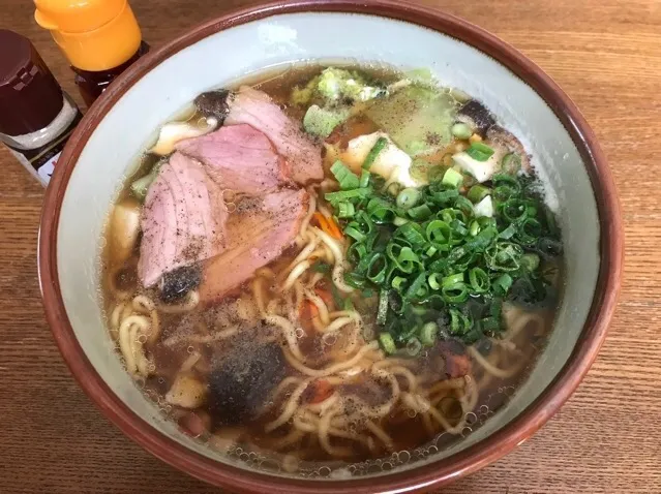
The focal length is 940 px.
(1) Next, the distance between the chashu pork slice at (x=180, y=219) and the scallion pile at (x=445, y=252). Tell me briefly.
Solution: About 91 mm apart.
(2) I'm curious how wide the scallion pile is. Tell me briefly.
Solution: 69 mm
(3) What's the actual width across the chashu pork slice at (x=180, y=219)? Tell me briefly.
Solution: Around 30 mm across.
